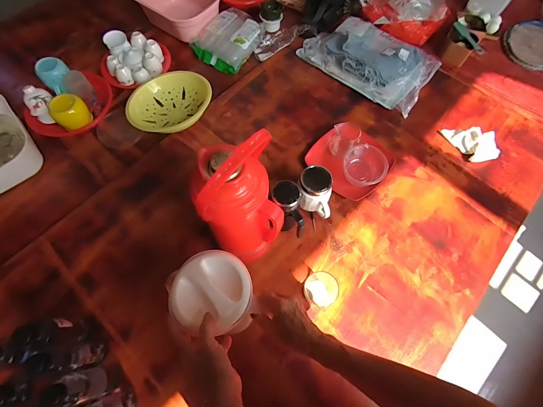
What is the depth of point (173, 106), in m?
0.82
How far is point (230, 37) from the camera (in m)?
0.94
